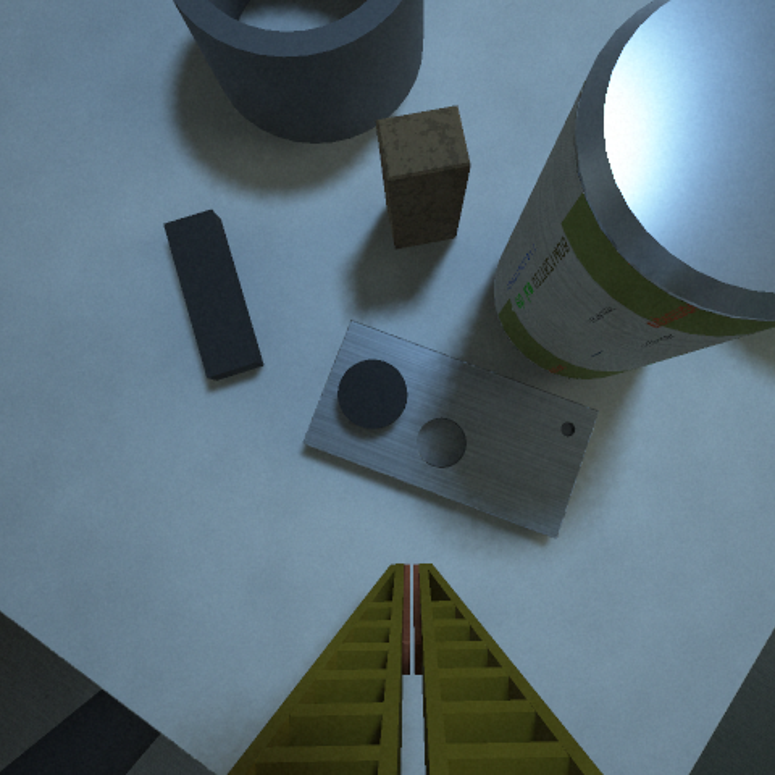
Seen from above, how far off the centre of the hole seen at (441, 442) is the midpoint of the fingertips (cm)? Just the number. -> 4.4
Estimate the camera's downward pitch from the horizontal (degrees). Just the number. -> 83
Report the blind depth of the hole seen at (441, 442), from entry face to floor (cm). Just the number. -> 0.7
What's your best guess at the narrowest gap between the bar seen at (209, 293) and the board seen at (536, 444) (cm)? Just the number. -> 2.9
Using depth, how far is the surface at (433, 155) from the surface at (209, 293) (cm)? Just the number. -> 10.5
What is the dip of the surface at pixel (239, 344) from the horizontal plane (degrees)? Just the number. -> 0
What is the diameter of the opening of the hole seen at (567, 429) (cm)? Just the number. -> 0.6
